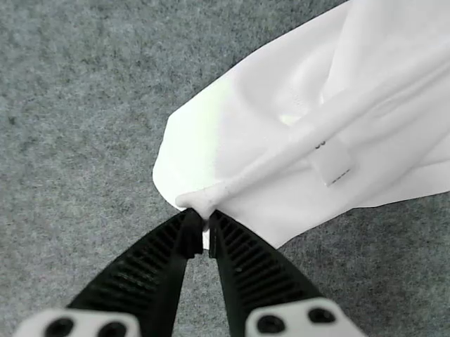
Is the small white sewn tag's width under 4.1 centimeters?
(a) Yes
(b) No
a
